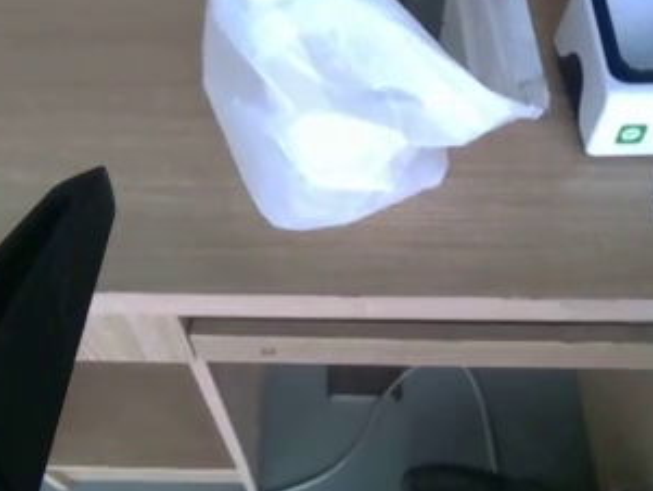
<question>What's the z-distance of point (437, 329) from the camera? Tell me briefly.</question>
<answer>About 0.503 meters.</answer>
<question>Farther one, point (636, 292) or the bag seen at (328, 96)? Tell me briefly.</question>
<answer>Point (636, 292) is deeper.</answer>
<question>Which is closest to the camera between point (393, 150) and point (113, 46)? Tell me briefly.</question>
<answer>Point (393, 150) is nearer the lens.</answer>
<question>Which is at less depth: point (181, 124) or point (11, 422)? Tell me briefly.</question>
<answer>I'd say point (11, 422).</answer>
